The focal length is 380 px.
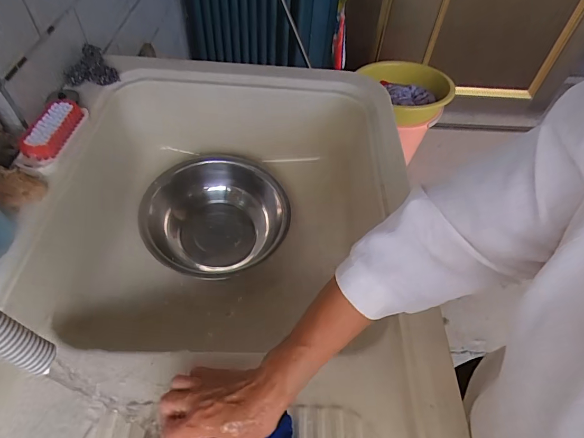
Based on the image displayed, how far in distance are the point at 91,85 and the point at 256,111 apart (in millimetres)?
294

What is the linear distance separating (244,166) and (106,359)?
419 mm

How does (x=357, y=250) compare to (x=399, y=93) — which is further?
(x=399, y=93)

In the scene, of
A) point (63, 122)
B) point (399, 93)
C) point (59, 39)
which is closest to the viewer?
point (63, 122)

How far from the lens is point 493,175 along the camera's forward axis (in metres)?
0.270

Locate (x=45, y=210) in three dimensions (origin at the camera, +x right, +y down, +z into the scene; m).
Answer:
(-0.335, -0.012, 0.504)

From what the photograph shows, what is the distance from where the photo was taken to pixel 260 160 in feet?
2.600

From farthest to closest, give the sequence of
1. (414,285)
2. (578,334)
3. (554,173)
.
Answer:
1. (414,285)
2. (554,173)
3. (578,334)

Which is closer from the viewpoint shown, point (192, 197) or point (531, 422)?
point (531, 422)

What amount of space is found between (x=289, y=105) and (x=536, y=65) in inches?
64.00

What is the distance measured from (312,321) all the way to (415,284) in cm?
10.0

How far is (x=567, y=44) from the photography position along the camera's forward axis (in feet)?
5.348

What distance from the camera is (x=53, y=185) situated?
52.0 cm

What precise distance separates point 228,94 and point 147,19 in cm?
47.9

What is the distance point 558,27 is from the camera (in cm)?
168.4

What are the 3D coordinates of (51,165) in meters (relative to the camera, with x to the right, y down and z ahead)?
(-0.339, -0.075, 0.522)

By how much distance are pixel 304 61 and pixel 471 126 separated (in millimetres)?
874

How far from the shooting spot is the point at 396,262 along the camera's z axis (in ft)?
1.075

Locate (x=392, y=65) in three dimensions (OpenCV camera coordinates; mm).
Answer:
(396, -604, 1490)

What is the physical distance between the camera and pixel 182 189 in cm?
70.8

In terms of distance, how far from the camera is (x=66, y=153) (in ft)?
1.777

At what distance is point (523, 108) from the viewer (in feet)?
5.993
